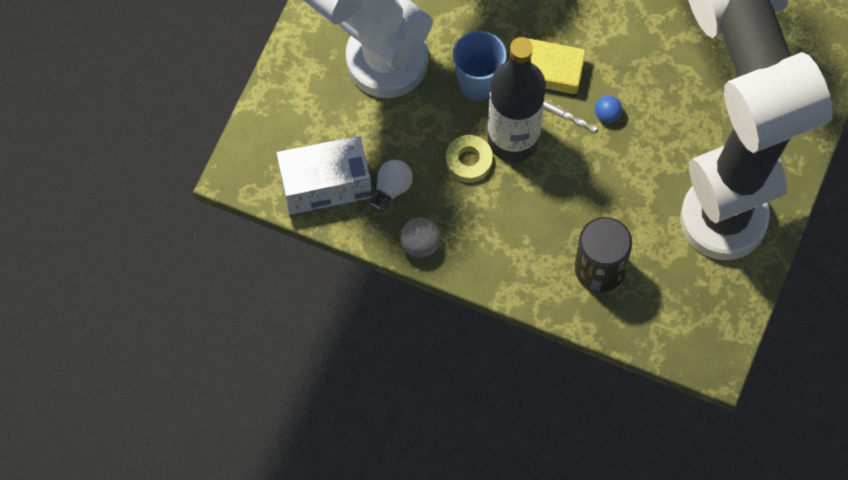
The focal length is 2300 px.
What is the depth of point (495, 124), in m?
3.247
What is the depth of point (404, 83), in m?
3.346
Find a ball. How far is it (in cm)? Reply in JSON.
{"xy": [608, 109], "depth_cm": 332.7}
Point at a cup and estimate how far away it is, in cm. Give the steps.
Position in the image: (477, 62)
Edge pixels: (479, 31), (479, 99)
Apparent span = 99 - 31 = 68 px
Real span ~ 10.1 cm
Distance = focal length * real span / apparent span = 2300 * 10.1 / 68 = 341.6 cm
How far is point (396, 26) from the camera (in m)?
3.209
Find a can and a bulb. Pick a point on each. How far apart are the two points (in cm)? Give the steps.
Can: pixel (603, 254), depth ~ 316.8 cm
Bulb: pixel (390, 184), depth ~ 327.9 cm
Gap in the image plane ~ 31.1 cm
Depth gap = 327.9 - 316.8 = 11.1 cm
Distance = sqrt(gap in the image plane**2 + depth gap**2) = sqrt(31.1**2 + 11.1**2) = 33.0 cm
